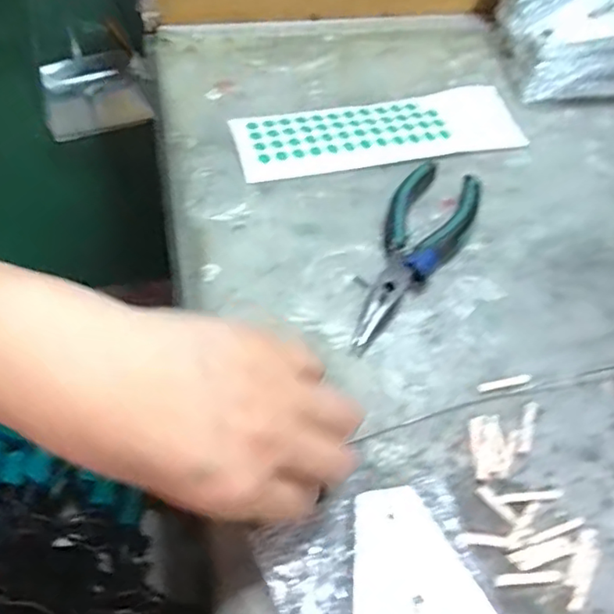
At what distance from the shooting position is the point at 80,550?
87.1cm

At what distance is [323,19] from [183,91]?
160 mm

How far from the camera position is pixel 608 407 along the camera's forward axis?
0.333 meters

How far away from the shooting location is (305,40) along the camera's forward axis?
0.522m

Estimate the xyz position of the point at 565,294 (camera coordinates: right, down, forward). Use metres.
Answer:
(0.166, -0.008, 0.378)

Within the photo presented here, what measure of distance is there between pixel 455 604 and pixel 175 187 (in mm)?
301

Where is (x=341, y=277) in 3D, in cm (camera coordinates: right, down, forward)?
(2.2, -1.8, 37.1)

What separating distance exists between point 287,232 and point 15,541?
706 mm

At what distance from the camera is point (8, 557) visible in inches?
33.05

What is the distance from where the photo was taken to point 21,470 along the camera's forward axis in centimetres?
81.3

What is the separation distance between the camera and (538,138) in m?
0.470

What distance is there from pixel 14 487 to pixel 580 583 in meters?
0.785

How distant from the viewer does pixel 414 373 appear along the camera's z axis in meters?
0.336

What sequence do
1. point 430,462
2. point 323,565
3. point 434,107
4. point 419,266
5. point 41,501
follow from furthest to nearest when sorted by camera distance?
1. point 41,501
2. point 434,107
3. point 419,266
4. point 430,462
5. point 323,565

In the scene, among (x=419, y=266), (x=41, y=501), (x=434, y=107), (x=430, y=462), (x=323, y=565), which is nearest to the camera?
(x=323, y=565)

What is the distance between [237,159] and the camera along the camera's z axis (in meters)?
0.422

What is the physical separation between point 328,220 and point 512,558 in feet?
0.753

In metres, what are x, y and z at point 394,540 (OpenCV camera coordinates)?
(0.040, 0.105, 0.266)

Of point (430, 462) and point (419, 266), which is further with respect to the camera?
point (419, 266)

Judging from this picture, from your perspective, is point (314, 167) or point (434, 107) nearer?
point (314, 167)

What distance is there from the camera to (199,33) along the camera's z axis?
51.2 centimetres

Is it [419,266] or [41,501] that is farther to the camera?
[41,501]

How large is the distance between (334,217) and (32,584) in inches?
29.82
